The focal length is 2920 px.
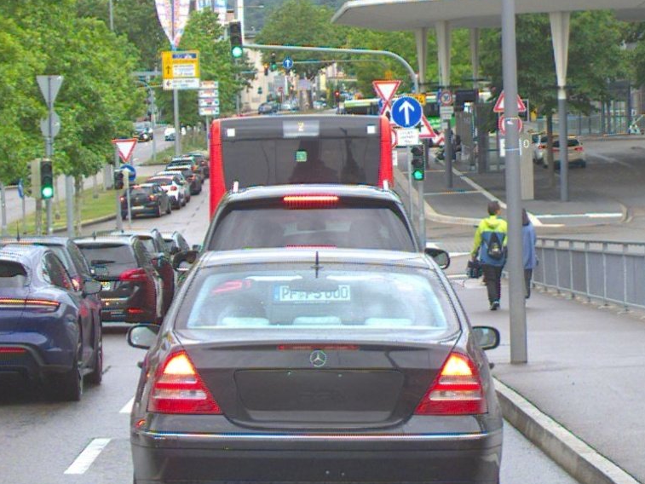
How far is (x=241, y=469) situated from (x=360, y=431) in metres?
0.54

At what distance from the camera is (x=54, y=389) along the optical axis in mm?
26928

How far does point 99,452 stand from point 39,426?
2.68 metres

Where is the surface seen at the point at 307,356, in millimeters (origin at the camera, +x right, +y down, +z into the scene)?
(-67, 491, 12621)

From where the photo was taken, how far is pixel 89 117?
71750 mm

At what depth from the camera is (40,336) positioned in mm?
24898

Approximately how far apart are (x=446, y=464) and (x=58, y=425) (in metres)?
9.80

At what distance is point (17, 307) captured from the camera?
2497 centimetres

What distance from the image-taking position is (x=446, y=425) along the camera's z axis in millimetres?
12646

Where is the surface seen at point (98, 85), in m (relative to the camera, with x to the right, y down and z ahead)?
(-5.54, -3.84, 72.29)

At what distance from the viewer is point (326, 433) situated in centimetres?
1259

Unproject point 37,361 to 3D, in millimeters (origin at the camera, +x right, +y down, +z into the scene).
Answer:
(-2430, 1012, 24880)

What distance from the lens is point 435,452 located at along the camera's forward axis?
12.5 meters

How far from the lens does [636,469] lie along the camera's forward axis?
16.3 meters

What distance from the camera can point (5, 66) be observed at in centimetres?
5264
